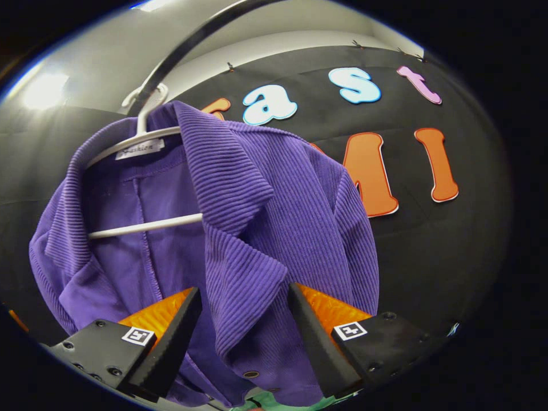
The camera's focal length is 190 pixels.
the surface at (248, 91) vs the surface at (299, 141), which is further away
The surface at (248, 91)

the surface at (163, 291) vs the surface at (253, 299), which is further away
The surface at (163, 291)

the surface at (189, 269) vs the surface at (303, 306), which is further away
The surface at (189, 269)

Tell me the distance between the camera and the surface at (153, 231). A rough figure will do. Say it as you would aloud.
Six inches

